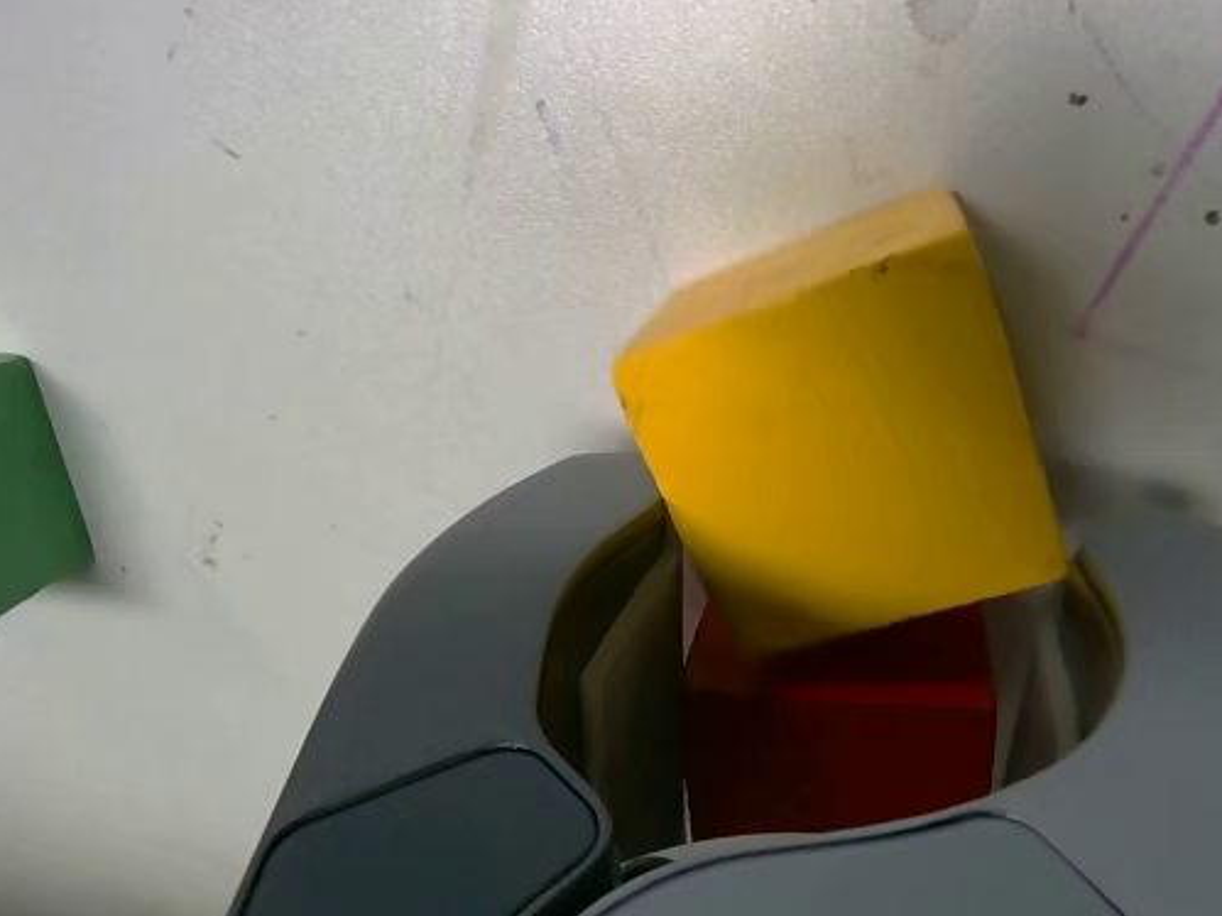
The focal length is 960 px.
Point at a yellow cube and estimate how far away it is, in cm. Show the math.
Location: (826, 410)
Endpoints: (664, 494), (1015, 377)
Apparent size = √((1015 − 664)² + (494 − 377)²) = 370 px
Actual size ≈ 3.8 cm
Distance from the camera = focal length × actual size ÷ apparent size = 960 × 3.8 ÷ 370 = 9.9 cm
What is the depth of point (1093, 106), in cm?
11.5
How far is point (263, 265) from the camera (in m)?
0.15
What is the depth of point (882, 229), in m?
0.11
